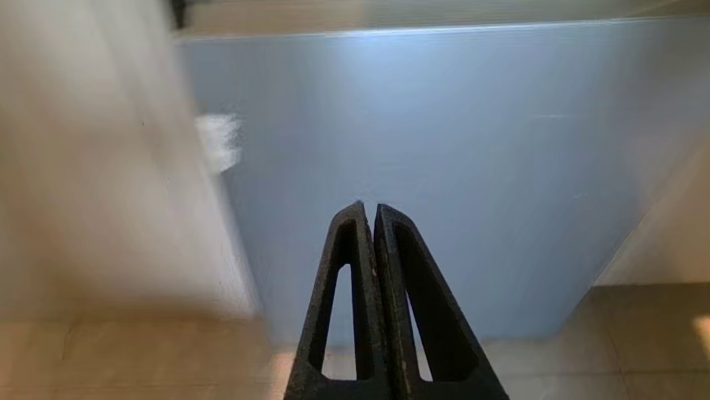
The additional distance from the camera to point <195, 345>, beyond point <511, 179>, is 42 cm.
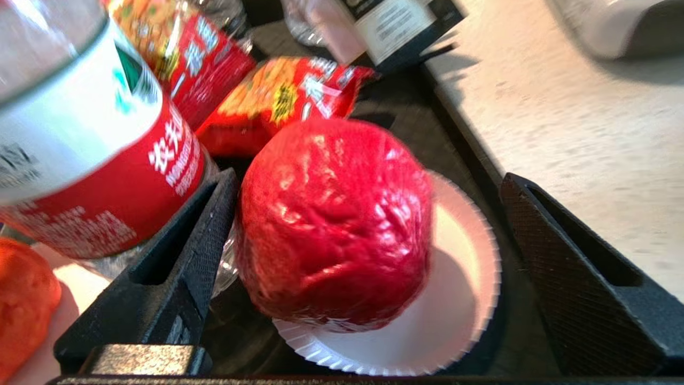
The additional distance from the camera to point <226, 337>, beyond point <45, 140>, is 7 cm.
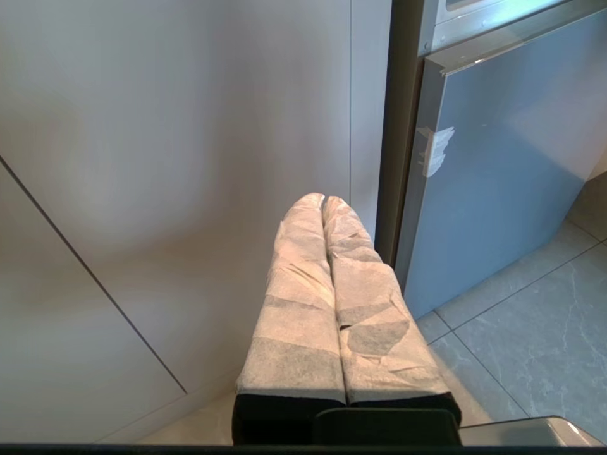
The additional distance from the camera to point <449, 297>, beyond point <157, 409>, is 24 cm.
